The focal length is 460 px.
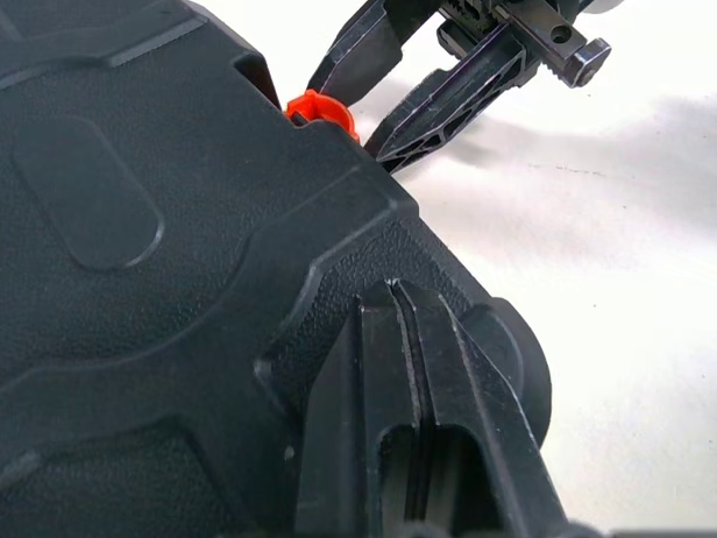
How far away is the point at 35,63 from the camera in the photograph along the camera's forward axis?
0.126 meters

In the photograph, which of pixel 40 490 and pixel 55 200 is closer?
pixel 40 490

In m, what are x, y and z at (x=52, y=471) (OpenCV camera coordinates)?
(-0.055, 0.036, 0.080)

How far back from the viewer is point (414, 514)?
6.3 cm

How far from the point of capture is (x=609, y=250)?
173mm

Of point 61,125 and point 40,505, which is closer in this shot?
point 40,505

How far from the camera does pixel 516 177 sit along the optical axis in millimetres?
188

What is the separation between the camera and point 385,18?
0.545 ft

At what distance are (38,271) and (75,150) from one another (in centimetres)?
3.5

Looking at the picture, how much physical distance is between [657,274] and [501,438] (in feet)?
0.474

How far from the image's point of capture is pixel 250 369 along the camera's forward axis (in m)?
0.091

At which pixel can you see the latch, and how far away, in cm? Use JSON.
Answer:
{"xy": [319, 108], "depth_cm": 15.9}

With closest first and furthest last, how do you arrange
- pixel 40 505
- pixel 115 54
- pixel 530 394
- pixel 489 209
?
pixel 40 505, pixel 530 394, pixel 115 54, pixel 489 209

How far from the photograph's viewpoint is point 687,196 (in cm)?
18.6

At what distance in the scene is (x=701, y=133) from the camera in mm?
202

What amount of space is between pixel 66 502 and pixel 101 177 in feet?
0.238

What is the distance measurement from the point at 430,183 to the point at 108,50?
119mm

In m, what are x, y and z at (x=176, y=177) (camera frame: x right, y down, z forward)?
(-0.045, -0.023, 0.113)
